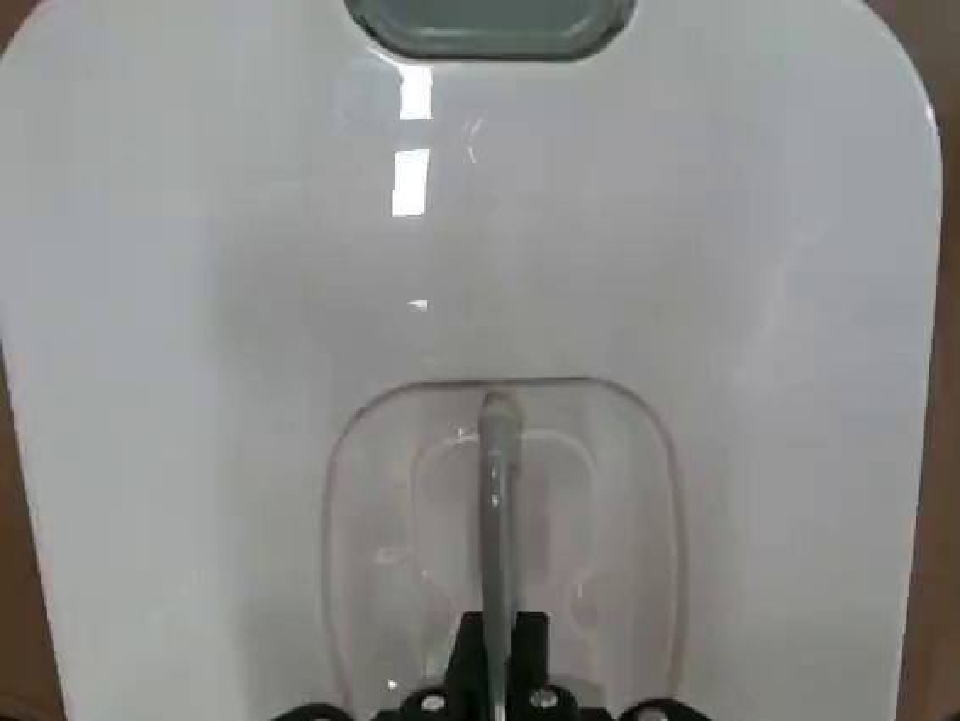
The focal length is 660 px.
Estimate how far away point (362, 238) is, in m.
0.149
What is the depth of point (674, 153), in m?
0.151
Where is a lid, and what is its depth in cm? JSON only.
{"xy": [713, 338], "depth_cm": 16.2}
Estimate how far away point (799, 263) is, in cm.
15.9
